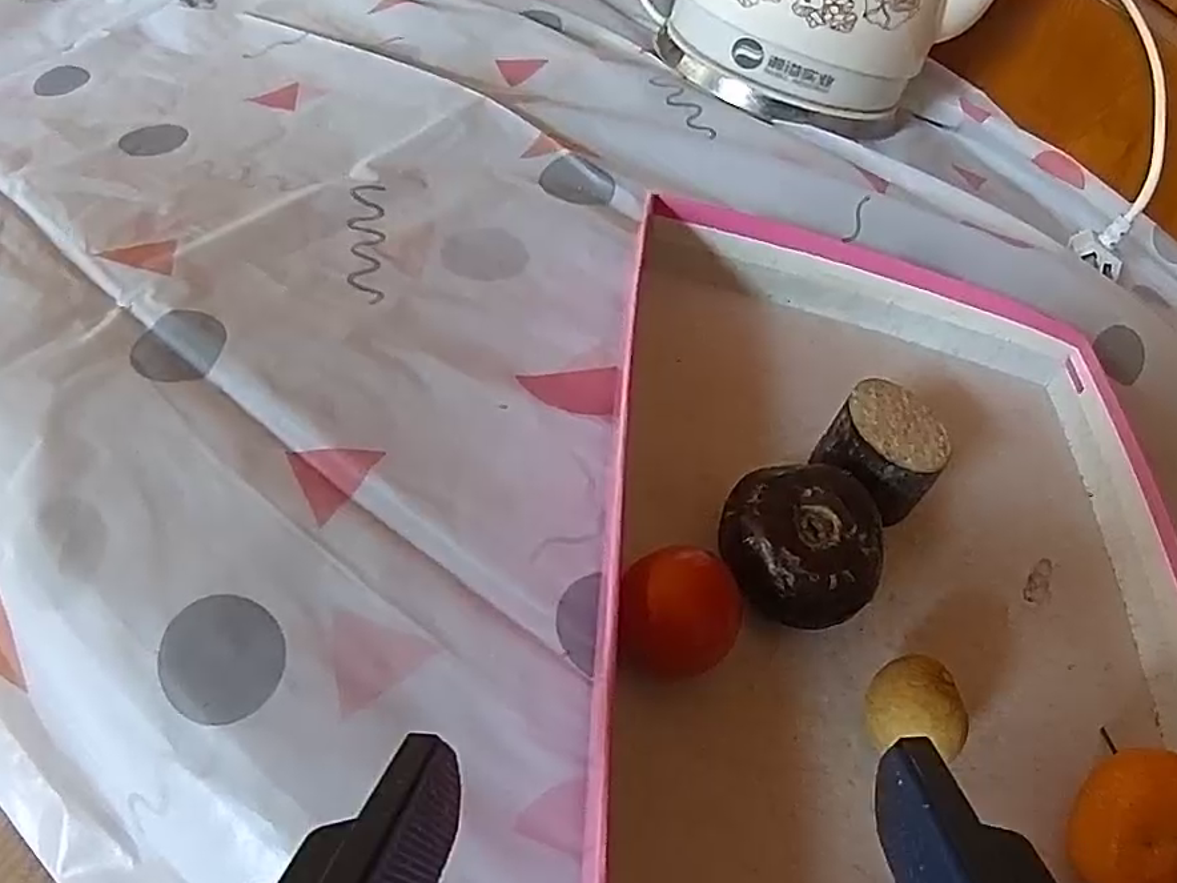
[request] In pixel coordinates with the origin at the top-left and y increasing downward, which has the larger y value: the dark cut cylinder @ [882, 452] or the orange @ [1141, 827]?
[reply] the orange
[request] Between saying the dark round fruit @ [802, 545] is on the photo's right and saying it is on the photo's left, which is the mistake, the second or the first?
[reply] the second
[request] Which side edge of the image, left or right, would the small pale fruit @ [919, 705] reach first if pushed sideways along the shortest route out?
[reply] right
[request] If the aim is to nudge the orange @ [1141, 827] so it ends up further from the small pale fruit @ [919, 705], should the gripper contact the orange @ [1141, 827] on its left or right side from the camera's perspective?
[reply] left
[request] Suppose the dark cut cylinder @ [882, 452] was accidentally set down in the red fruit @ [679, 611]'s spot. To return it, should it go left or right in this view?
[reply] right
